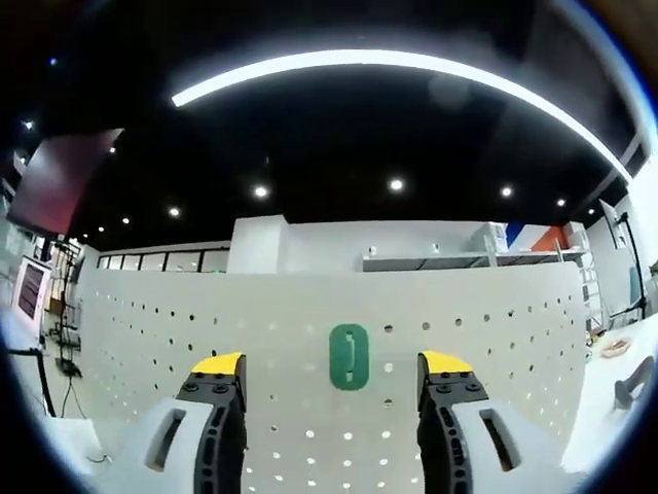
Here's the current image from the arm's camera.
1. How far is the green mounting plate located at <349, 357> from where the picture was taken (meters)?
0.13m
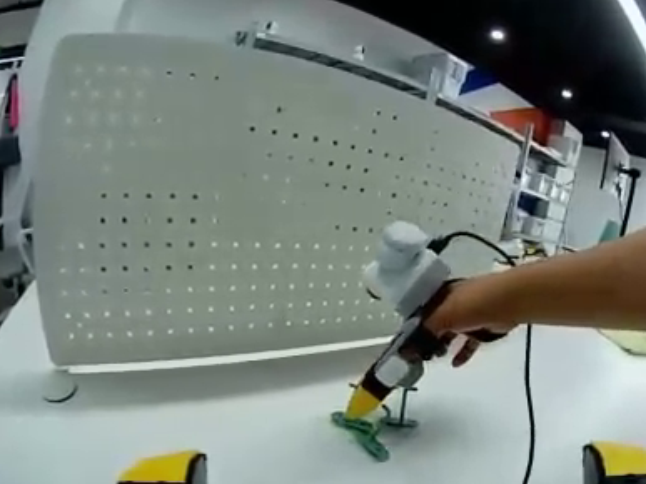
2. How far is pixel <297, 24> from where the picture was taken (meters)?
2.59m
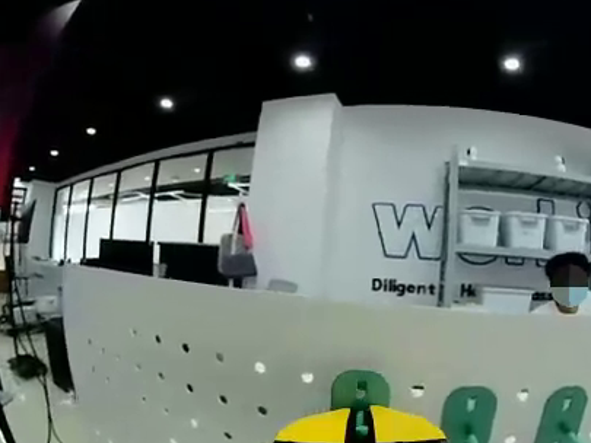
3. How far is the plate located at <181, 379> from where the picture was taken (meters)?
0.16m
